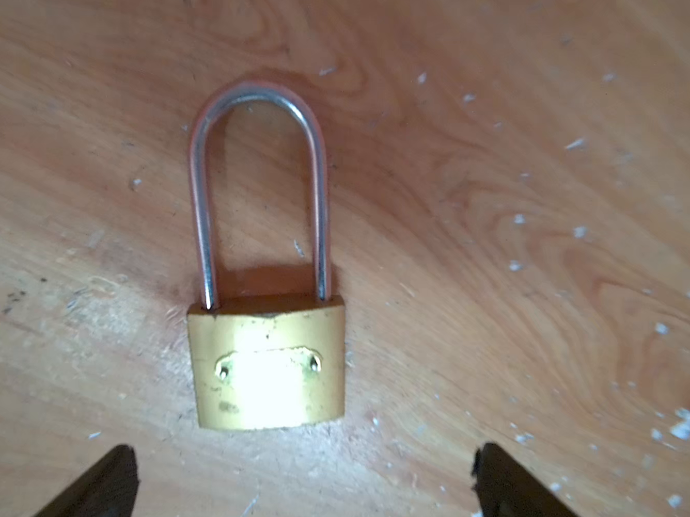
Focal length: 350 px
Q: Would the test x < width / 2 evaluate to true for the steel shackle?
A. yes B. no
A: A.
Q: Pulling the steel shackle to centre it in the picture: is the leading edge its right or left side?
A. right B. left
A: A.
